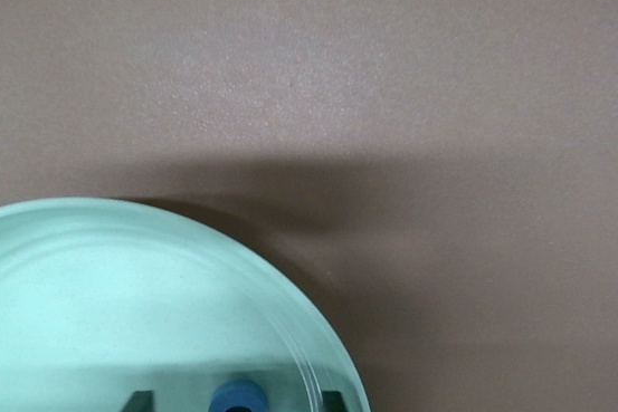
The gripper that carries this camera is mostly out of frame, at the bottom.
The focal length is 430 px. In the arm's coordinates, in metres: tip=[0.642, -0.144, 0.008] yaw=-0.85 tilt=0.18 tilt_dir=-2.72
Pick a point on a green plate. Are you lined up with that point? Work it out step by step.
Green plate: at (69, 308)
Spot straight below the gripper: (237, 404)
Error right in the picture: about -0.064 m
Error up in the picture: about 0.038 m
Picture right, in the arm's axes = (cos(yaw), sin(yaw)) = (cos(-0.85), sin(-0.85)) = (0.660, -0.751)
Picture up, in the arm's axes = (-sin(yaw), cos(yaw)) = (0.751, 0.660)
Move = error right * picture right + error up * picture up = -0.064 * (0.660, -0.751) + 0.038 * (0.751, 0.660) = (-0.014, 0.073) m
Target = tip + move = (0.642, -0.144) + (-0.014, 0.073) = (0.628, -0.071) m
Distance to move = sqrt((-0.014)^2 + 0.073^2) = 0.074 m
Lined up (within 0.02 m)? 0.074 >= 0.02, so no
